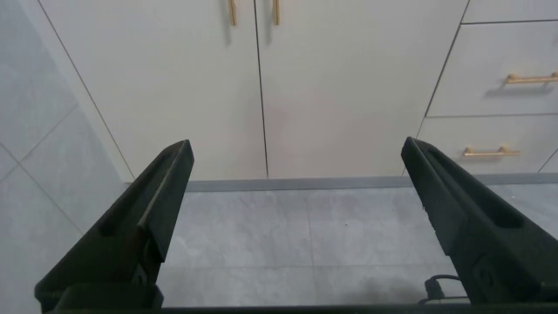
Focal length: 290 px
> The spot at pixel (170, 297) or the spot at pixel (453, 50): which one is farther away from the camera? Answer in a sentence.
Comparing the spot at pixel (170, 297) with the spot at pixel (453, 50), the object at greater depth is the spot at pixel (170, 297).
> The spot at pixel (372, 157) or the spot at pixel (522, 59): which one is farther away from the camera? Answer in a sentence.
Comparing the spot at pixel (372, 157) with the spot at pixel (522, 59), the object at greater depth is the spot at pixel (372, 157).
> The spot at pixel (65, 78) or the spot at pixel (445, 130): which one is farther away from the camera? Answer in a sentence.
Comparing the spot at pixel (65, 78) with the spot at pixel (445, 130), the object at greater depth is the spot at pixel (445, 130).
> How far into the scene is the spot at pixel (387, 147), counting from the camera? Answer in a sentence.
The spot at pixel (387, 147) has a depth from the camera of 81.8 centimetres.
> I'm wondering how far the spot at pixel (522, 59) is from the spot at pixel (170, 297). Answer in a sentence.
Going straight from the spot at pixel (170, 297) to the spot at pixel (522, 59) covers 104.8 centimetres.
